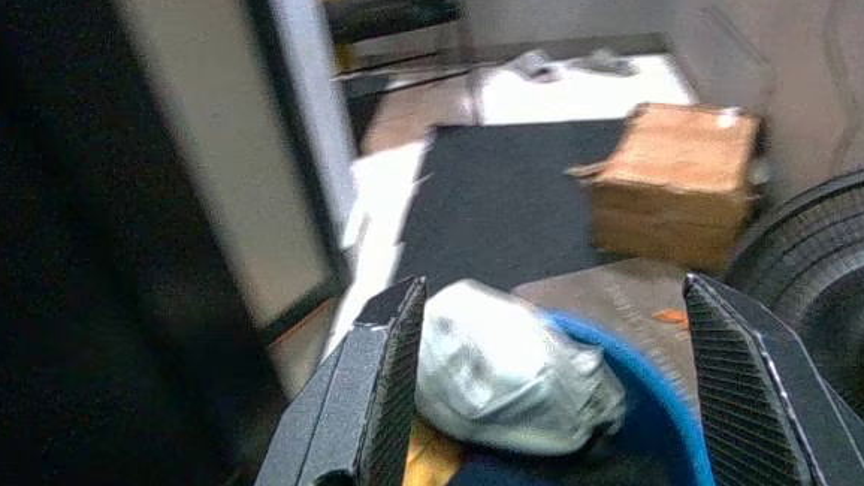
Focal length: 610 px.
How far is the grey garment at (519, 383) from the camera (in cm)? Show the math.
Physical size ~ 12.2 cm
Opposite edges: (506, 449), (536, 307)
Size in the image = sqrt((536 - 506)**2 + (449 - 307)**2) = 145 px
Distance = focal length * physical size / size in the image = 610 * 12.2 / 145 = 51.3 cm
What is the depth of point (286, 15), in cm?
109.7
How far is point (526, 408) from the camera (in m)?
0.471
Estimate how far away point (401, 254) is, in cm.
145.4
